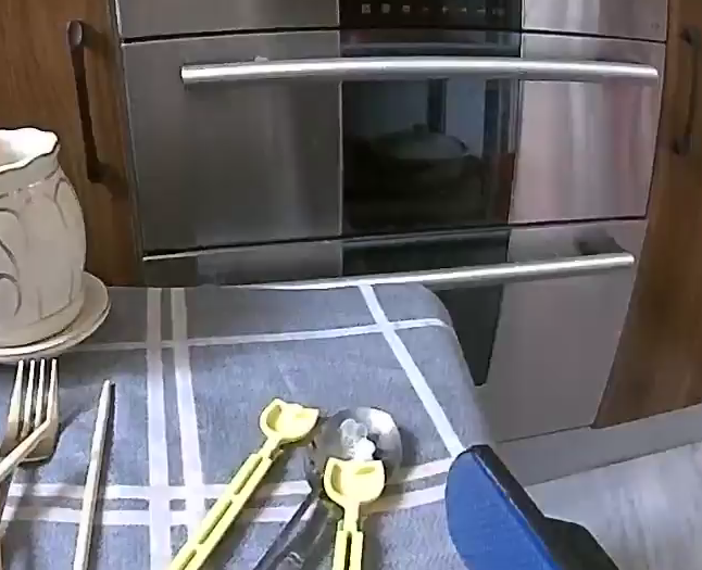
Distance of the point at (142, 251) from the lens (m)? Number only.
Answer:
0.644
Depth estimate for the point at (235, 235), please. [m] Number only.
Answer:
0.661
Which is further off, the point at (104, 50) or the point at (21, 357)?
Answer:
point at (104, 50)
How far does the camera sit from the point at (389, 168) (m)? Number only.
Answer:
0.672
